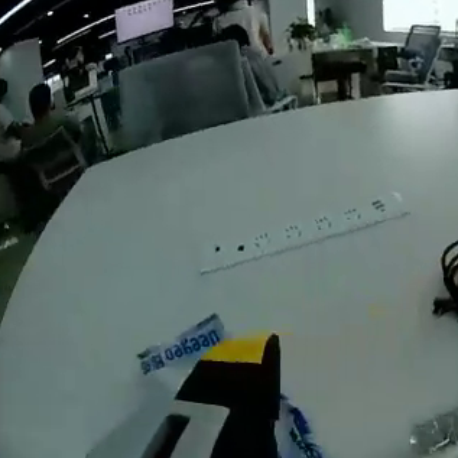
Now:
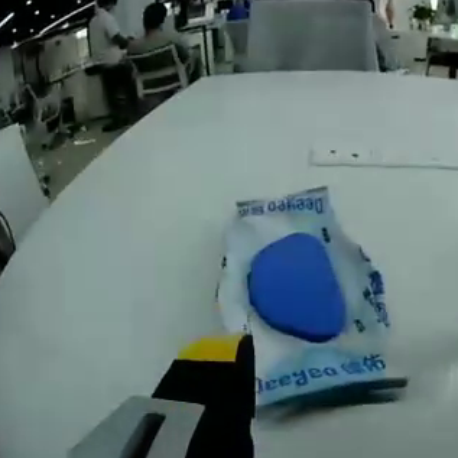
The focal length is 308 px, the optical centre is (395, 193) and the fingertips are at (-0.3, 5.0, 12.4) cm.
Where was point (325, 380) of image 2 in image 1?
out of view
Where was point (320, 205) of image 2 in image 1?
[215, 337]
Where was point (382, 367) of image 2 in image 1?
out of view
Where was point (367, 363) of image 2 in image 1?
out of view
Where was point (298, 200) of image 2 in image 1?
[191, 340]
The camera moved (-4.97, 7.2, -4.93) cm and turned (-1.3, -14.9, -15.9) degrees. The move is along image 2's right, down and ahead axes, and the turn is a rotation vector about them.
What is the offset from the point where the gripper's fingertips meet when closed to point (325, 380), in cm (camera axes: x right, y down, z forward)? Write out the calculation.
Match in image 1: out of view, so can't triangulate
Estimated depth ≈ 16.5 cm
Right of the camera ≈ -4.4 cm
Down from the camera ≈ 11.9 cm
Offset = (right, down, depth) - fingertips = (-4.4, 11.9, 16.5) - (-0.3, 5.0, 12.4) = (-4.1, 6.9, 4.1) cm
If I closed now, would that point be between the fingertips? no
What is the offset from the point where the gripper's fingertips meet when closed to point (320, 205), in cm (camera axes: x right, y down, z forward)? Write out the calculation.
Match in image 1: (215, 337)
Lens distortion: too large to triangulate
Estimated depth ≈ 31.7 cm
Right of the camera ≈ -7.9 cm
Down from the camera ≈ 1.4 cm
Offset = (right, down, depth) - fingertips = (-7.9, 1.4, 31.7) - (-0.3, 5.0, 12.4) = (-7.6, -3.6, 19.3) cm
If I closed now, would that point be between the fingertips? no
